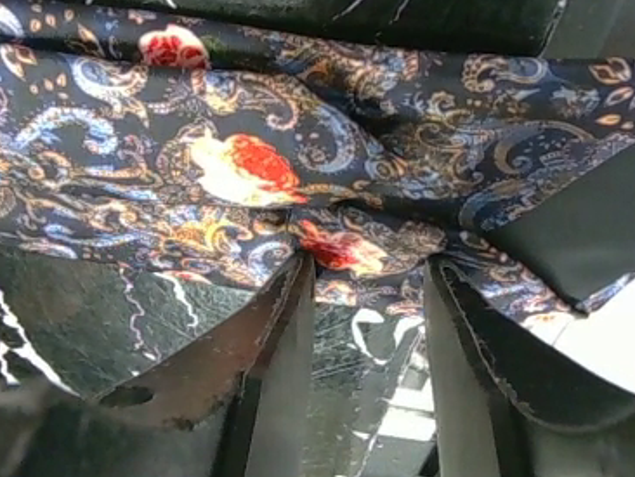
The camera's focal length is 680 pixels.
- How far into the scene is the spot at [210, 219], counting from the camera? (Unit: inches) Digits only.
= 5.6
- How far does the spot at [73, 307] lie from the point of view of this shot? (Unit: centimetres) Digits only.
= 18.7
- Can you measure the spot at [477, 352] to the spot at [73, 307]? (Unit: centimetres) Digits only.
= 12.9
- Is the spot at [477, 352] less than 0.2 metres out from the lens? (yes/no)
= yes
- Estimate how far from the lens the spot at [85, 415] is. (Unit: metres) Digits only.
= 0.040
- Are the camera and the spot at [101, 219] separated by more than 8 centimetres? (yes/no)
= yes
